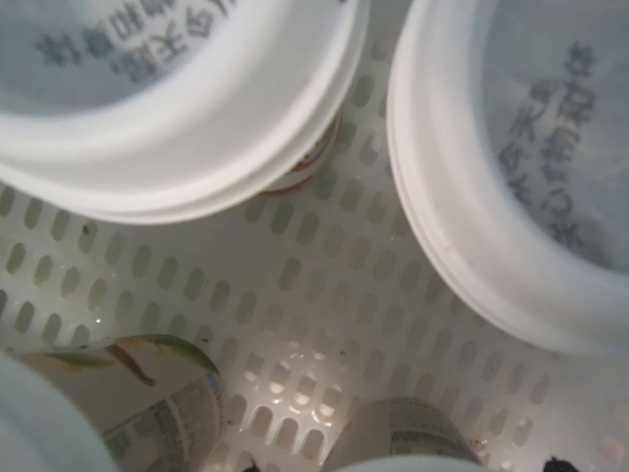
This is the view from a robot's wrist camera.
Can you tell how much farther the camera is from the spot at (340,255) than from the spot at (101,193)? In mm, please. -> 66
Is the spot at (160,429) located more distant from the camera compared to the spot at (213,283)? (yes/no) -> No
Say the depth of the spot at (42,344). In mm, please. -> 150
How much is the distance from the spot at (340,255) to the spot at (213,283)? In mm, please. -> 45
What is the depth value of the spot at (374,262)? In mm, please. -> 128
